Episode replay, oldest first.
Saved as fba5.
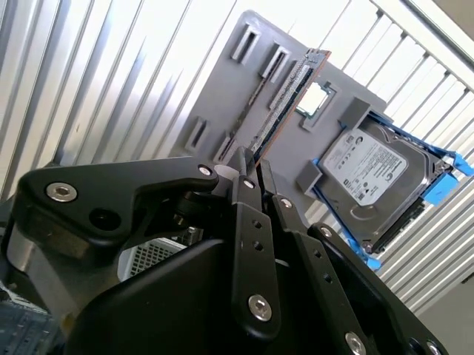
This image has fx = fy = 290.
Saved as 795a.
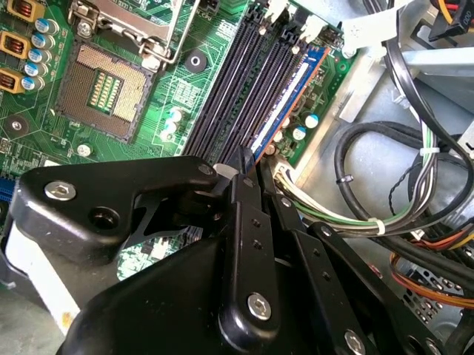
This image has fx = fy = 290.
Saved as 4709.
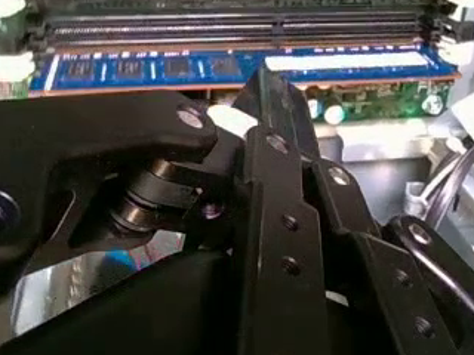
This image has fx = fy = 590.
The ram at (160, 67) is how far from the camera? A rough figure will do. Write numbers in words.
one hundred eighty-four millimetres

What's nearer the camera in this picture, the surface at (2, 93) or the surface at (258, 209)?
the surface at (258, 209)

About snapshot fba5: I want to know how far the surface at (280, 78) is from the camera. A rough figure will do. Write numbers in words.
three hundred twenty-three millimetres

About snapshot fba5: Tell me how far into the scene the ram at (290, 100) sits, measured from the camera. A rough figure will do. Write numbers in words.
one hundred forty-two millimetres

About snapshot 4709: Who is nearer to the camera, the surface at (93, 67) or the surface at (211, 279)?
the surface at (211, 279)

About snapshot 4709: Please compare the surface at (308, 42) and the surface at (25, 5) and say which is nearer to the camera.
the surface at (25, 5)

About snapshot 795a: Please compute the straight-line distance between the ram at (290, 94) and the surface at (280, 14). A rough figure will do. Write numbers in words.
thirty-eight millimetres

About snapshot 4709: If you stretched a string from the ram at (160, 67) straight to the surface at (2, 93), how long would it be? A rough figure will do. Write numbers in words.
fifty-nine millimetres

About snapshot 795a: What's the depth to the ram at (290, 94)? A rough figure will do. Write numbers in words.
one hundred fifty-five millimetres

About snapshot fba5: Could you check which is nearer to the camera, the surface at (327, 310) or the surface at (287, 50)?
the surface at (327, 310)

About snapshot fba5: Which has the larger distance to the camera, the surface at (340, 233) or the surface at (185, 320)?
the surface at (340, 233)

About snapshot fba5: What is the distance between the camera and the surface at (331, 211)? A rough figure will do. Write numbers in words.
three hundred eighteen millimetres

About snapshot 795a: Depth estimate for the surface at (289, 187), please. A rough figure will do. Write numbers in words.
one hundred fifty-six millimetres

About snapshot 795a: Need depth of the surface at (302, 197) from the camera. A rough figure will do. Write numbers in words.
one hundred fifty-two millimetres

